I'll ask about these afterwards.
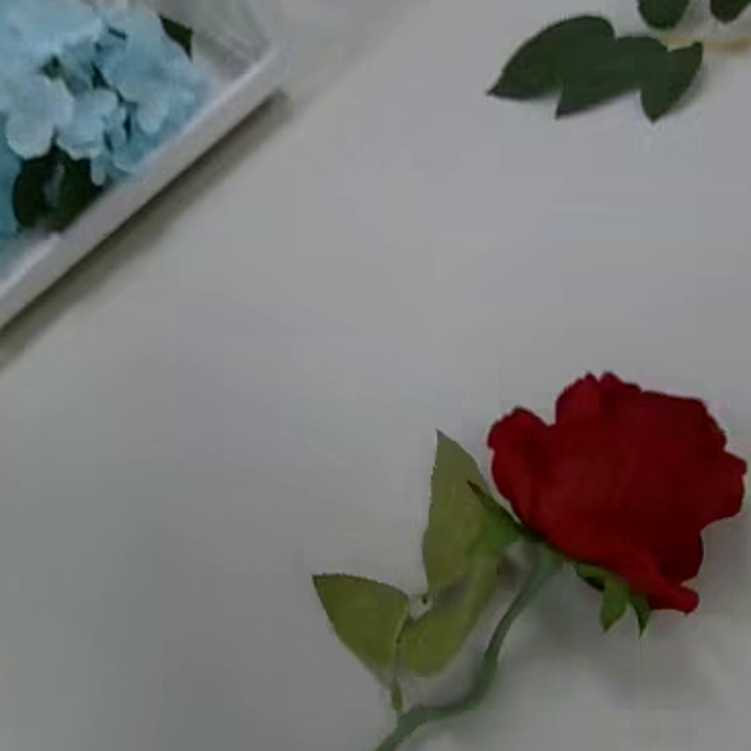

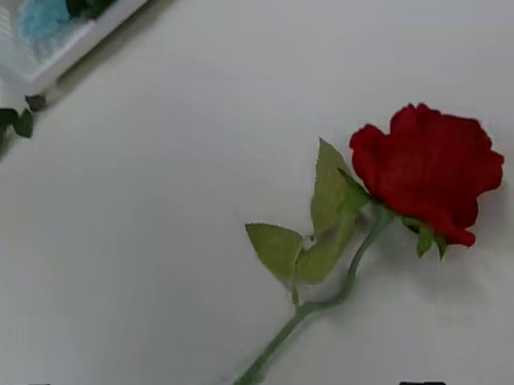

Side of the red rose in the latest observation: right.
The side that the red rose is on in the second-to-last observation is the right.
